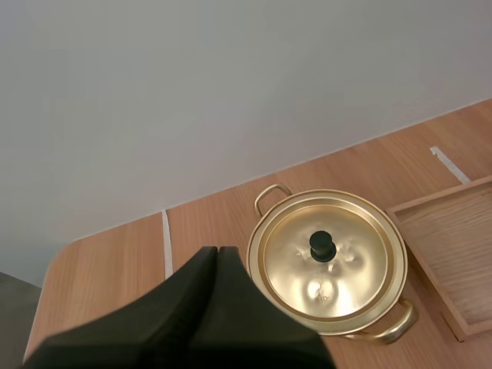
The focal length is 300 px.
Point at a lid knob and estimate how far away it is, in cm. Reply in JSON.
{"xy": [324, 249], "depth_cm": 30.6}
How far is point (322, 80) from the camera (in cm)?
40.2
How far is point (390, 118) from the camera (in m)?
0.48
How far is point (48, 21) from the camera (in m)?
0.28
